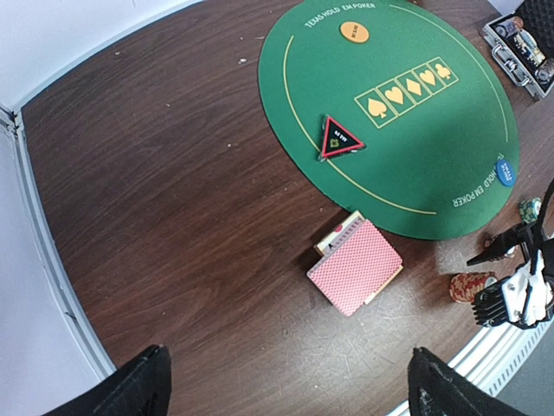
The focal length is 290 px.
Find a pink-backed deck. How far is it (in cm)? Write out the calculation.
Location: (355, 264)
Opposite edges: (326, 236), (378, 292)
Apparent size = √((378 - 326)² + (292 - 236)²) = 76 px
Real size ≈ 8.7 cm
Depth = focal length × real size / apparent size = 290 × 8.7 / 76 = 33.2 cm
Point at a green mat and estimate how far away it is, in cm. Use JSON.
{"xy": [415, 130], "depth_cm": 38.7}
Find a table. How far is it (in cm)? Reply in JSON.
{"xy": [156, 173], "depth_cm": 34.2}
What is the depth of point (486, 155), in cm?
39.6
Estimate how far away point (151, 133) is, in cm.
35.1
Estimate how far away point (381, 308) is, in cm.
33.7
